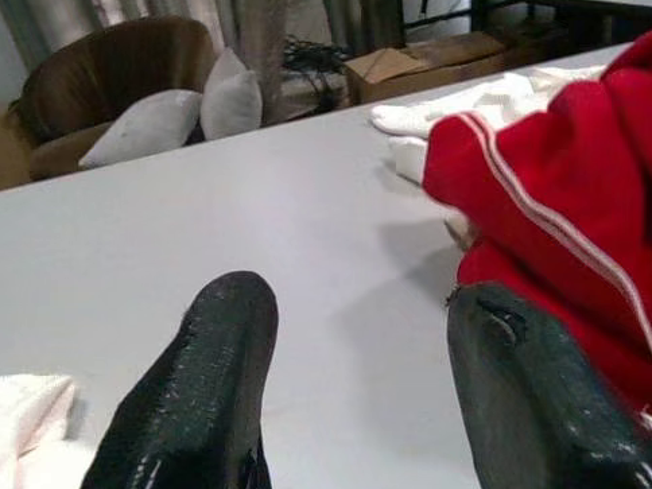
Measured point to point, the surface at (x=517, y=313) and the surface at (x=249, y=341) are 1.5 inches apart.
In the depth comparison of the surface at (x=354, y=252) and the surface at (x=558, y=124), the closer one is the surface at (x=558, y=124).
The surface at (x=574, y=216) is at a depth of 9.6 inches.
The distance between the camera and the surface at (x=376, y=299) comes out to 13.0 inches.
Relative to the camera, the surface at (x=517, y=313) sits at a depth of 3.2 inches.
